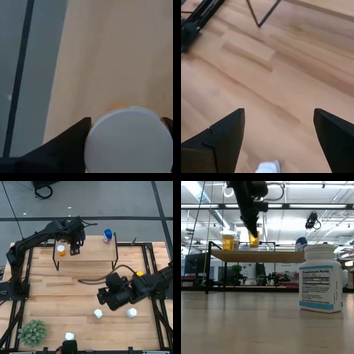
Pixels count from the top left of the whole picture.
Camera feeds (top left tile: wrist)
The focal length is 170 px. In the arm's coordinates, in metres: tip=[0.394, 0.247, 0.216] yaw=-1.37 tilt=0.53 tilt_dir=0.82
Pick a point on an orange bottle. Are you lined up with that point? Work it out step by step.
Orange bottle: at (128, 150)
Spot straight below the gripper: (128, 126)
Error right in the picture: about 0.006 m
Error up in the picture: about -0.009 m
Picture right, in the arm's axes = (cos(yaw), sin(yaw)) = (cos(-1.37), sin(-1.37)) = (0.199, -0.980)
Picture up, in the arm's axes = (-sin(yaw), cos(yaw)) = (0.980, 0.199)
Move = error right * picture right + error up * picture up = 0.006 * (0.199, -0.980) + (-0.009) * (0.980, 0.199) = (-0.008, -0.008) m
Goal = tip + move = (0.394, 0.247) + (-0.008, -0.008) = (0.386, 0.239) m
Length of the move = sqrt((-0.008)^2 + (-0.008)^2) = 0.011 m
Lined up (within 0.02 m)? 0.011 < 0.02, so yes
